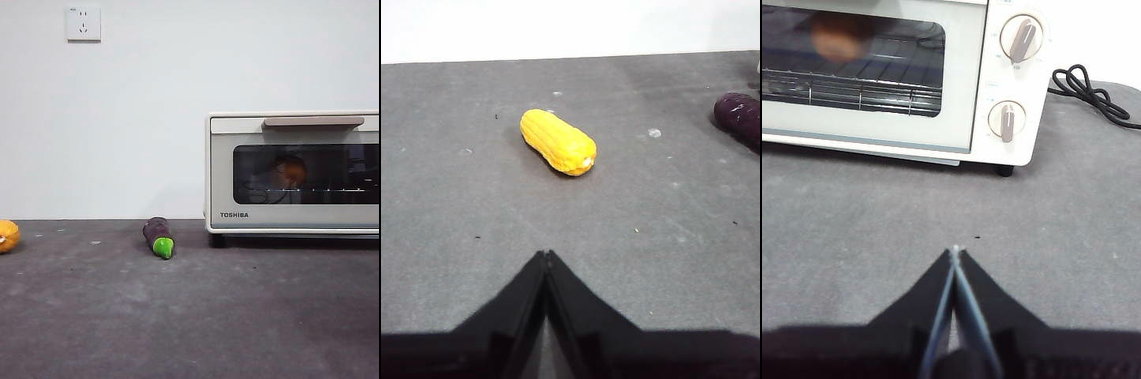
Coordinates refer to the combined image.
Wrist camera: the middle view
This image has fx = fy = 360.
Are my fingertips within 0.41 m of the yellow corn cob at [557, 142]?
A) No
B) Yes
B
